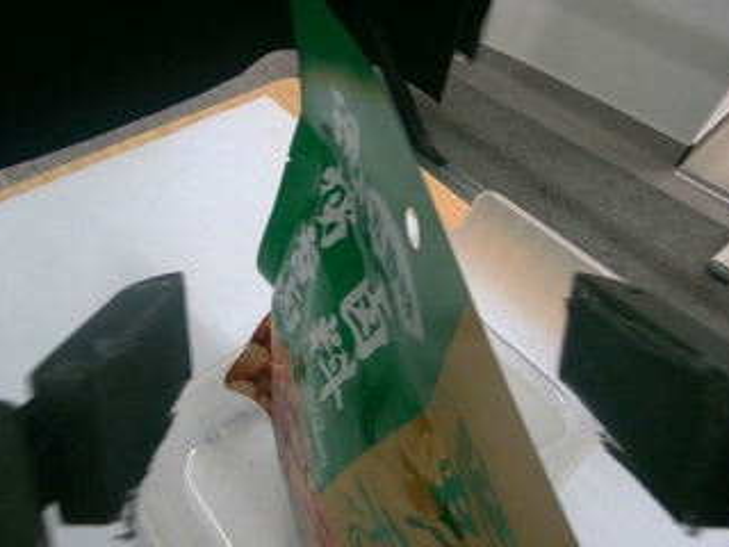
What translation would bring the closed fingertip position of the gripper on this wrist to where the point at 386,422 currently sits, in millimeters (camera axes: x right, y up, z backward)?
(3, -31, -12)

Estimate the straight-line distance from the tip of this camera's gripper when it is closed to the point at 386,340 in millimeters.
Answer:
17

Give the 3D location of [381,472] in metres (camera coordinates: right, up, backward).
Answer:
(0.004, -0.051, -0.127)

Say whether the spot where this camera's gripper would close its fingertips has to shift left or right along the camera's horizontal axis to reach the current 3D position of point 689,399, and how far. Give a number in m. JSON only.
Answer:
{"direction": "right", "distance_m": 0.041}

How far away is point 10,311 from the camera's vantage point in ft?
1.043

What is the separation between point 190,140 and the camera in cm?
43.6

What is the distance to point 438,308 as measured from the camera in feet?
0.305

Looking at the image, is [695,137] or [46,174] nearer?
[46,174]

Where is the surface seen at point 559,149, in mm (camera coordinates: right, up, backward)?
(583, 374, -1523)

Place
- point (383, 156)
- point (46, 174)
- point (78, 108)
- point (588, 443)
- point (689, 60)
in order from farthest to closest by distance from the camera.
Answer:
1. point (689, 60)
2. point (78, 108)
3. point (46, 174)
4. point (588, 443)
5. point (383, 156)

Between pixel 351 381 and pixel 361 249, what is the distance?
3.8 cm

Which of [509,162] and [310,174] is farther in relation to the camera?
[509,162]

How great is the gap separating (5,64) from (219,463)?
3.702ft

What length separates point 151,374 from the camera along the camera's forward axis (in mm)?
74

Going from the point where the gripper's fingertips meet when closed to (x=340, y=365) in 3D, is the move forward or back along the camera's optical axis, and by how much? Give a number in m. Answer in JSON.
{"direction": "forward", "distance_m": 0.032}

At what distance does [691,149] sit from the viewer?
1492mm

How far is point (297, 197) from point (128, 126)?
1394mm

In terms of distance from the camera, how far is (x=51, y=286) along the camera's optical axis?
0.332 metres

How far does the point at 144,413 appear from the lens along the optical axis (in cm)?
7.3

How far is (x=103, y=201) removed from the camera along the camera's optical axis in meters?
0.384

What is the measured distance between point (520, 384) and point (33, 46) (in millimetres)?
1192

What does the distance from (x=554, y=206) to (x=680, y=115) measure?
0.460 m

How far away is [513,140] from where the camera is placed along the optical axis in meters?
1.537

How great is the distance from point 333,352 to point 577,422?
0.214 meters

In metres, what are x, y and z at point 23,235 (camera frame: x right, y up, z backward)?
(-0.258, 0.029, -0.358)

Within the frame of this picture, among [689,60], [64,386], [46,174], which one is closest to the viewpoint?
[64,386]
